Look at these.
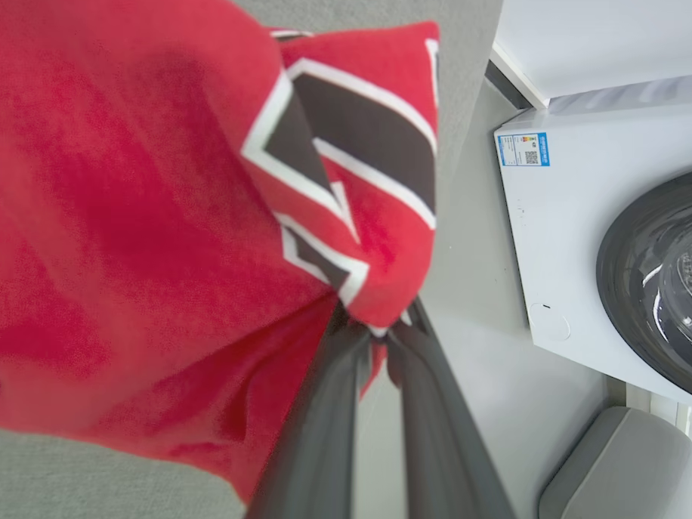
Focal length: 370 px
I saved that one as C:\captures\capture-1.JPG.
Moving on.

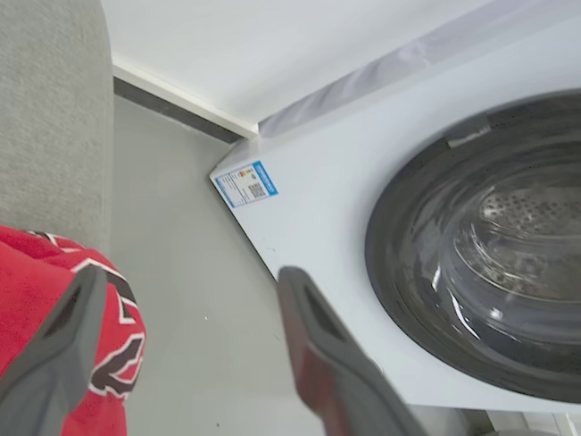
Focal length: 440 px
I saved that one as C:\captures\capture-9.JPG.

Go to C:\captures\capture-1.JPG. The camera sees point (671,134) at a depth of 52.7 cm.
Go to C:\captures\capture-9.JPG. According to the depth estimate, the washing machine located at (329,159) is 70.6 cm from the camera.
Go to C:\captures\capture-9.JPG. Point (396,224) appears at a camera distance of 72.4 cm.
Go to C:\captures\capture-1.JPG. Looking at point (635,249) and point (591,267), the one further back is point (591,267).
